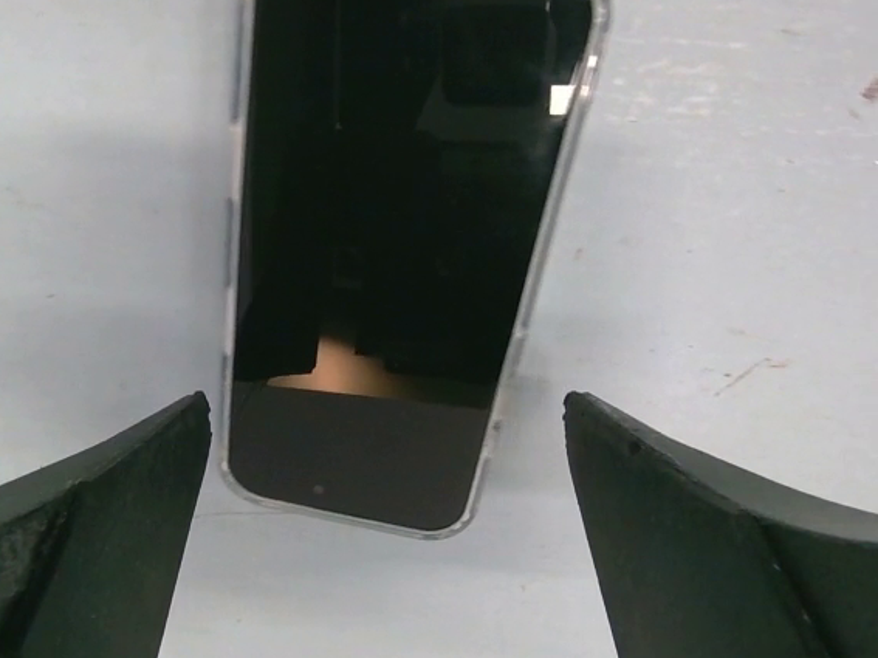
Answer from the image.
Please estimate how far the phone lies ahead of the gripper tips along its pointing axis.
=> approximately 3.9 cm
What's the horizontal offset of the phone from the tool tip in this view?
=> right by 0.6 cm
